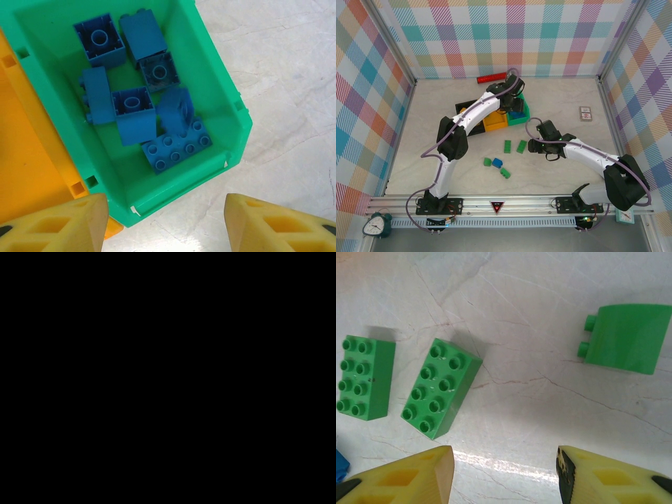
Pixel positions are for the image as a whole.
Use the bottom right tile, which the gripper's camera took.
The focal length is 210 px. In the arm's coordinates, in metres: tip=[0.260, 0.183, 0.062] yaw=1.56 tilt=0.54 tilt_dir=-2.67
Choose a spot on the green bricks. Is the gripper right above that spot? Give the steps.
Green bricks: at (364, 378)
Where the gripper would land: (524, 430)
Offset right in the image ≈ -0.119 m
Offset up in the image ≈ 0.039 m
Image right, in the arm's axes = (cos(yaw), sin(yaw)) = (cos(1.56), sin(1.56)) = (0.011, 1.000)
Image up, in the arm's axes = (-sin(yaw), cos(yaw)) = (-1.000, 0.011)
Move = offset right * image right + offset up * image up = -0.119 * (0.011, 1.000) + 0.039 * (-1.000, 0.011) = (-0.040, -0.119) m
New position = tip + move = (0.260, 0.183) + (-0.040, -0.119) = (0.220, 0.064) m
Distance to move = sqrt((-0.040)^2 + (-0.119)^2) = 0.126 m
Lined up (within 0.02 m)? 0.126 >= 0.02, so no
